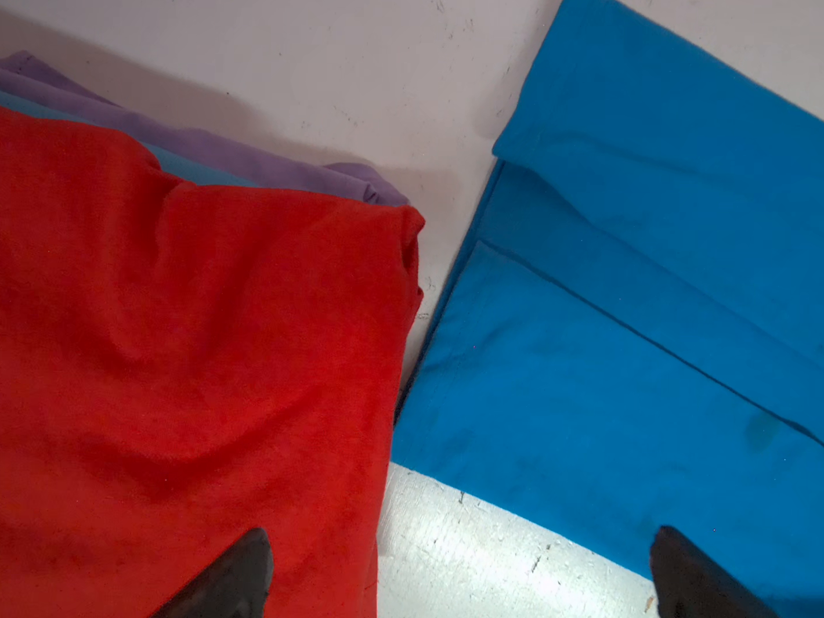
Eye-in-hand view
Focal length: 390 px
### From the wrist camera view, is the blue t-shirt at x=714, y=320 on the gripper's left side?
No.

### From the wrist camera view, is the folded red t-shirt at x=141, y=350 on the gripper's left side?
Yes.

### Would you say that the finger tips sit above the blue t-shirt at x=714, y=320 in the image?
No.

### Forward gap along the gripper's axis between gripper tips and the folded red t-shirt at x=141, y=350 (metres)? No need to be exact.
0.06 m.

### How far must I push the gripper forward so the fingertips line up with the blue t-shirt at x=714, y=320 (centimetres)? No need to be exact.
13 cm.

